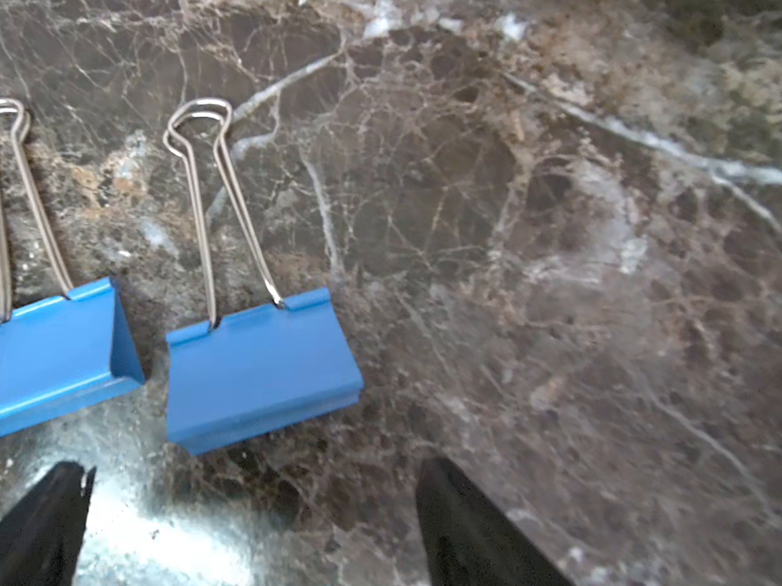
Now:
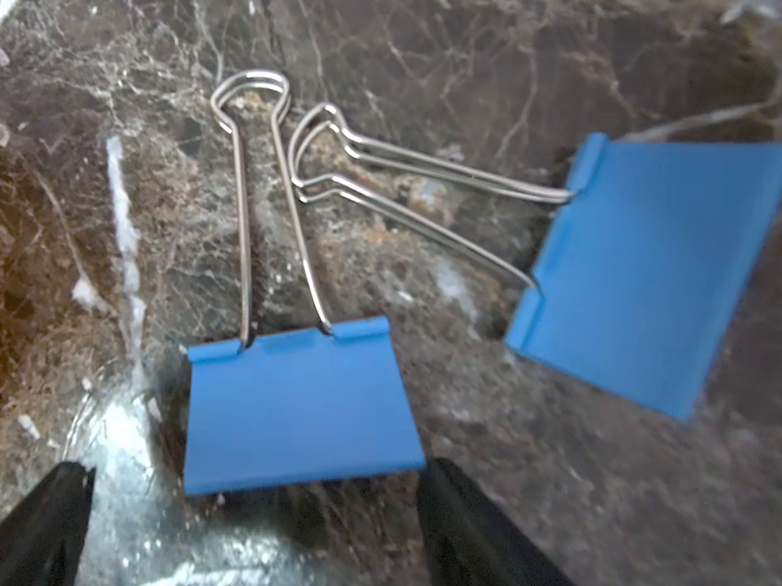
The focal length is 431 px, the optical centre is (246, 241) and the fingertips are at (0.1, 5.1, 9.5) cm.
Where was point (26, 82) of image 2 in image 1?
out of view
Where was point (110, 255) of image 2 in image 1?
out of view
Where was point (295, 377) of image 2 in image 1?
[36, 337]
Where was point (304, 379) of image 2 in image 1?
[43, 336]
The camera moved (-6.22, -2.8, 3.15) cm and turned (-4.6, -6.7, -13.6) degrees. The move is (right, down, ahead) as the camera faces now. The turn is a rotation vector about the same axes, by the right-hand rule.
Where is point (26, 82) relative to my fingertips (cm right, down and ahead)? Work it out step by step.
In image 1: out of view, so can't triangulate
Estimated depth ~ 12.8 cm
Right of the camera ~ -6.5 cm
Down from the camera ~ -4.4 cm
Offset = (right, down, depth) - fingertips = (-6.5, -4.4, 12.8) - (0.1, 5.1, 9.5) = (-6.6, -9.5, 3.3) cm
Between the fingers? no
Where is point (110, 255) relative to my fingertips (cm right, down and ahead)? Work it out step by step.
In image 1: out of view, so can't triangulate
Estimated depth ~ 12.2 cm
Right of the camera = (x - centre x) * depth / focal length = (110 - 246) * 12.2 / 431 = -3.8 cm
Down from the camera = (y - centre y) * depth / focal length = (255 - 241) * 12.2 / 431 = 0.4 cm
Offset = (right, down, depth) - fingertips = (-3.8, 0.4, 12.2) - (0.1, 5.1, 9.5) = (-3.9, -4.7, 2.7) cm
Between the fingers? no
